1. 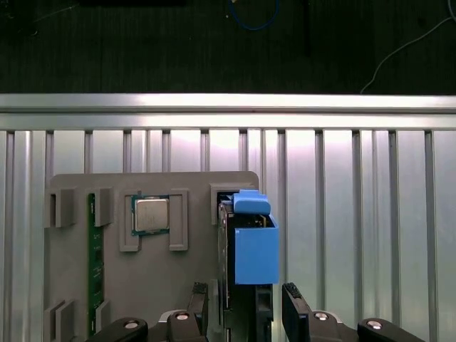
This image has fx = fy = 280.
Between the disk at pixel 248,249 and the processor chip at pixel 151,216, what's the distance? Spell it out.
Sixteen centimetres

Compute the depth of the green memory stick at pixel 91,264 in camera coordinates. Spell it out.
Twenty-five centimetres

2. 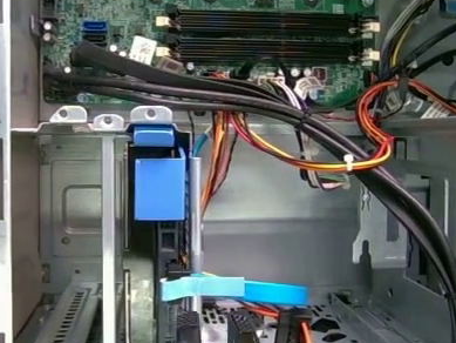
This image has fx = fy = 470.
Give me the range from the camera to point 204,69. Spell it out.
Thirty-three centimetres

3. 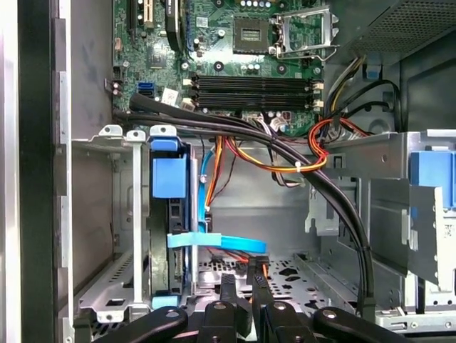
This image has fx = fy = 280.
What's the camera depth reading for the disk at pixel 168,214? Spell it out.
Nineteen centimetres

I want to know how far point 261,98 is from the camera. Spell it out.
Thirty-three centimetres

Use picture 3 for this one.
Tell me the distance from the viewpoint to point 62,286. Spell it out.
Seventeen centimetres

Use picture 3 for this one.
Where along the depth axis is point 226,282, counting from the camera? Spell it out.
Fifteen centimetres

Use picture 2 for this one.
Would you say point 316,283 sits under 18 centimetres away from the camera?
No

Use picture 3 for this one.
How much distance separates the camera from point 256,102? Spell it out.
Thirty-three centimetres

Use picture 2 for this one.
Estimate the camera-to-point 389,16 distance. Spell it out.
Thirty-six centimetres

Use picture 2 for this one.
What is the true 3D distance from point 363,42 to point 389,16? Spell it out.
Five centimetres

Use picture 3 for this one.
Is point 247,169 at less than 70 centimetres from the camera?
Yes

